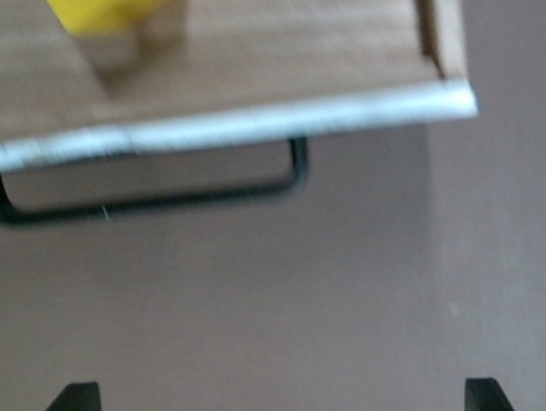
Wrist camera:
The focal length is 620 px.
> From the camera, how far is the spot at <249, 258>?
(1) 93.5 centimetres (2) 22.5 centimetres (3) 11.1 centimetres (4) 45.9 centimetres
4
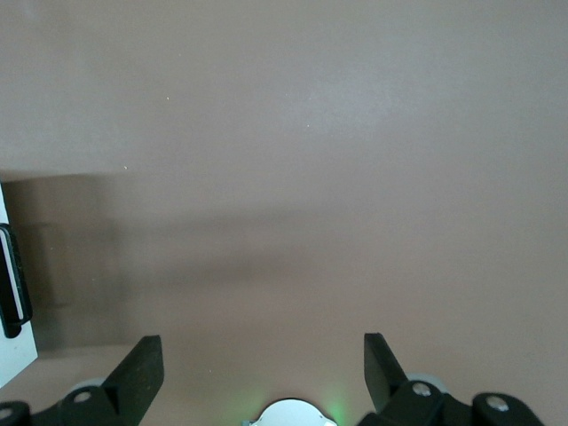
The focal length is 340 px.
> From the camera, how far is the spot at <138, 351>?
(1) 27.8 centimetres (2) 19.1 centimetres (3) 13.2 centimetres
3
